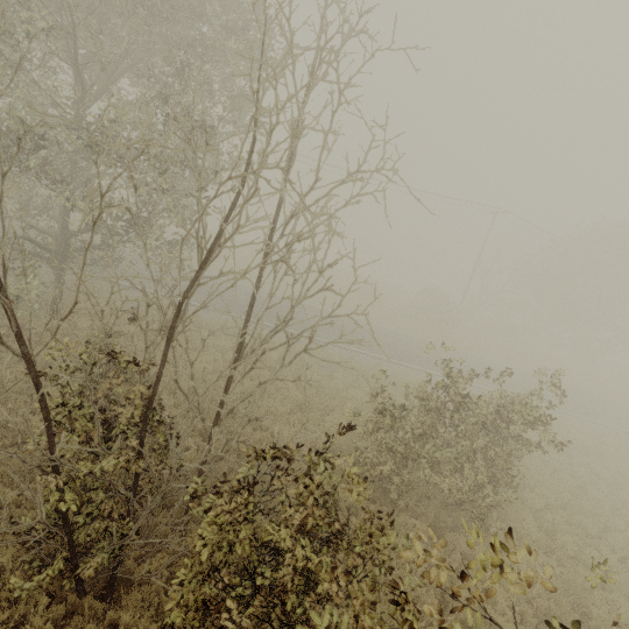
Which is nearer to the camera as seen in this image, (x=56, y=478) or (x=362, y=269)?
(x=56, y=478)

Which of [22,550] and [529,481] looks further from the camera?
[529,481]

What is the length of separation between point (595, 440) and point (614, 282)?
17.9 metres

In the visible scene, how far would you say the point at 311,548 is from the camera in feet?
13.5

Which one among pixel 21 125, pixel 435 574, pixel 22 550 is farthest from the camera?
pixel 21 125

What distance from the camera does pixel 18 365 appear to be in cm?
1111

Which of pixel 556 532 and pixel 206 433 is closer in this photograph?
pixel 206 433

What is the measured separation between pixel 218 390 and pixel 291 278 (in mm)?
23316

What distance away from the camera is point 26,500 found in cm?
773

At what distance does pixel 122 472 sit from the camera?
21.2ft

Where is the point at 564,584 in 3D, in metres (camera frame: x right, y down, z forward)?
(6.40, 6.89, 9.12)

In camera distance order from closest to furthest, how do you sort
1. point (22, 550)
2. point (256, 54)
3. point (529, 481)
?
point (22, 550) → point (256, 54) → point (529, 481)

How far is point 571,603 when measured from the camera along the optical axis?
884 cm

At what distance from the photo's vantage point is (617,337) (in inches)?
1286

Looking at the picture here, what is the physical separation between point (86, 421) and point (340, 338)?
381cm

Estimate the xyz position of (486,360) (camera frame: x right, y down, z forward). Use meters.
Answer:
(13.62, 3.64, 28.62)

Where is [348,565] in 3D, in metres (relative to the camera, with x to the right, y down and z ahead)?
(0.41, 2.90, 4.27)

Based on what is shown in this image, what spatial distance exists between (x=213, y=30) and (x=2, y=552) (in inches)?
538

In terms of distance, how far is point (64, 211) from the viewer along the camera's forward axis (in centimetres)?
1353

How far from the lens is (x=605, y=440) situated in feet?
64.6
